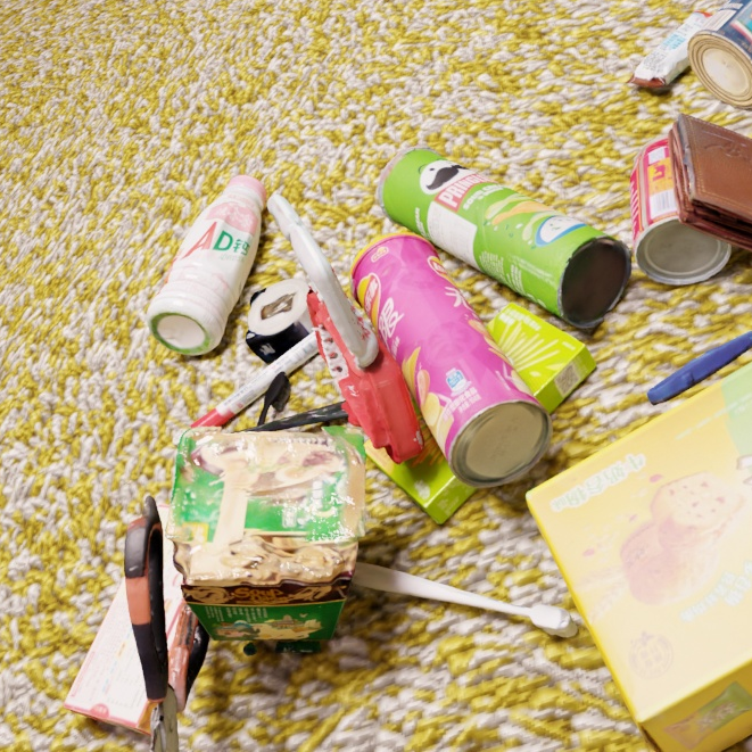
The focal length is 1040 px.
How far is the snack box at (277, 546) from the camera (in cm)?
66.7
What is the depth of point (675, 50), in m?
0.871
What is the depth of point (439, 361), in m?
0.673
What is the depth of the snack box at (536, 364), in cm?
73.1
